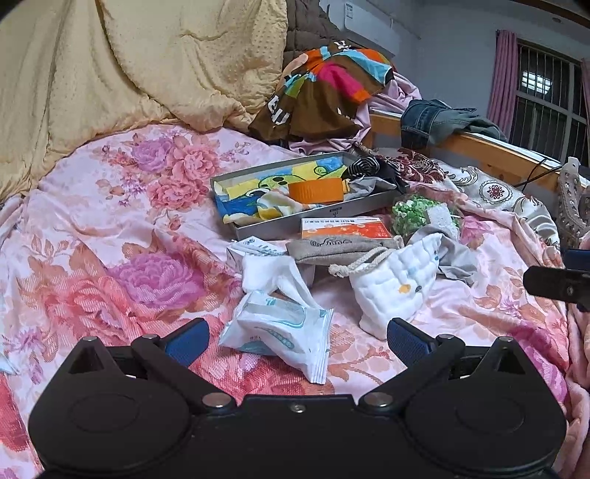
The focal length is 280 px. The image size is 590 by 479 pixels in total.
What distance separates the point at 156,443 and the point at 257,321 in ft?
0.518

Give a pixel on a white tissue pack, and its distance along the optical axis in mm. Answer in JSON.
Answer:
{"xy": [280, 328], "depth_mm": 197}

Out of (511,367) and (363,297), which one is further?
(363,297)

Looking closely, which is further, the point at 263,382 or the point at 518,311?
the point at 518,311

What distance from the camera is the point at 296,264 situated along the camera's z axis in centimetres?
29.5

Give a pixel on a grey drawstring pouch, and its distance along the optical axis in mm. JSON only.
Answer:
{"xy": [339, 249], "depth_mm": 314}

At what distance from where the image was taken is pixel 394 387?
0.064m

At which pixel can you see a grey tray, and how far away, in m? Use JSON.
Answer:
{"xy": [288, 225], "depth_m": 0.431}

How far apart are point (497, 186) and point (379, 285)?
1.522ft

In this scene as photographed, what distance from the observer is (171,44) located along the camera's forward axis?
72.9 cm

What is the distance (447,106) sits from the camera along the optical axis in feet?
2.224

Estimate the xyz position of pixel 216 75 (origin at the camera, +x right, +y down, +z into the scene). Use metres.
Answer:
(-0.300, -0.655, 0.823)

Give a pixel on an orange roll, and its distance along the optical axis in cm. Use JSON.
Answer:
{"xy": [315, 191], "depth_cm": 44.5}

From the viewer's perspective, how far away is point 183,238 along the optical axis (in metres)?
0.339

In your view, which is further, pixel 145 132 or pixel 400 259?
pixel 145 132

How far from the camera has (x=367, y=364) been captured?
20.9 centimetres

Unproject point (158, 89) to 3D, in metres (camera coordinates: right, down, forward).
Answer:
(-0.433, -0.509, 0.660)

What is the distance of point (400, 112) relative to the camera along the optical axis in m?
0.751

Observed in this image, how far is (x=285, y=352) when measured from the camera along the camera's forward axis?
0.653 ft

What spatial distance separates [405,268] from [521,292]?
217 mm

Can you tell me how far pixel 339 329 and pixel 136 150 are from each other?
652 mm

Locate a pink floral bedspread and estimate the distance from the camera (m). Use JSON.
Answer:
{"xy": [111, 228], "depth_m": 0.380}
